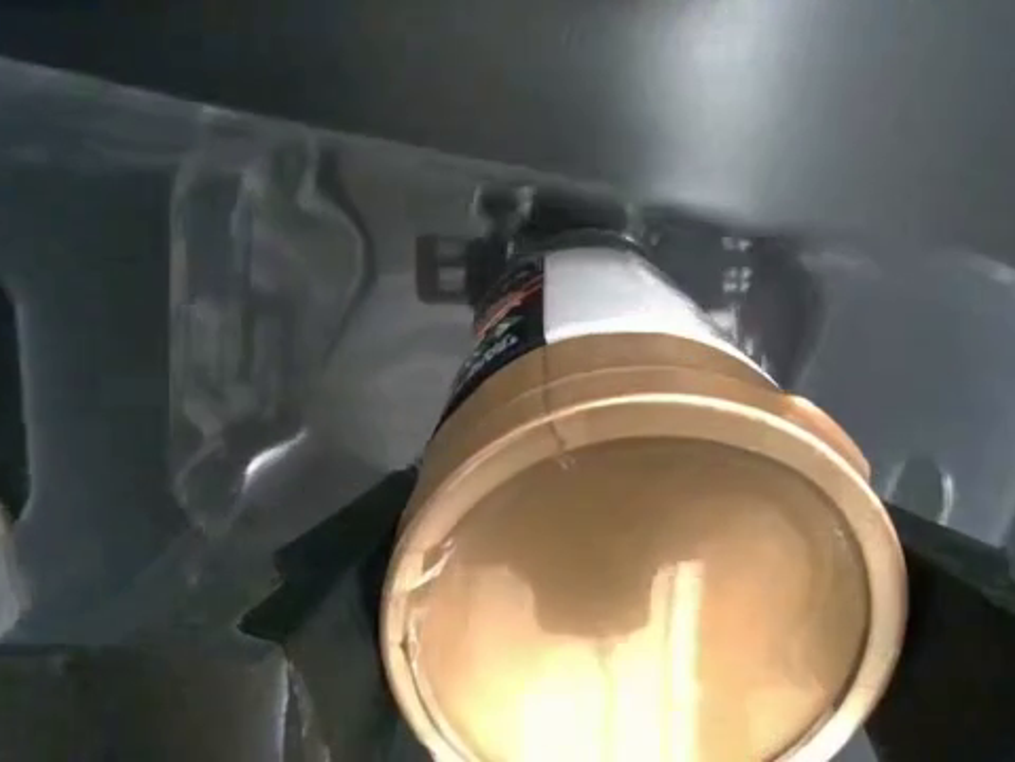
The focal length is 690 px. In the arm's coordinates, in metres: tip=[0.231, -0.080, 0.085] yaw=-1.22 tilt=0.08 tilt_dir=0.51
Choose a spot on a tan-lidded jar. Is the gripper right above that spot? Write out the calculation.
Tan-lidded jar: at (637, 583)
Spot straight below the gripper: (614, 500)
Gap right in the picture ≈ 0.000 m
Gap up in the picture ≈ 0.003 m
Picture right, in the arm's axes = (cos(yaw), sin(yaw)) = (cos(-1.22), sin(-1.22)) = (0.344, -0.939)
Picture up, in the arm's axes = (-sin(yaw), cos(yaw)) = (0.939, 0.344)
Move = gap right · picture right + gap up · picture up = 0.000 · (0.344, -0.939) + 0.003 · (0.939, 0.344) = (0.003, 0.001) m
New position = tip + move = (0.231, -0.080) + (0.003, 0.001) = (0.234, -0.079) m
Distance to move = √(0.003² + 0.001²) = 0.003 m
Lined up (within 0.02 m)? 0.003 < 0.02, so yes
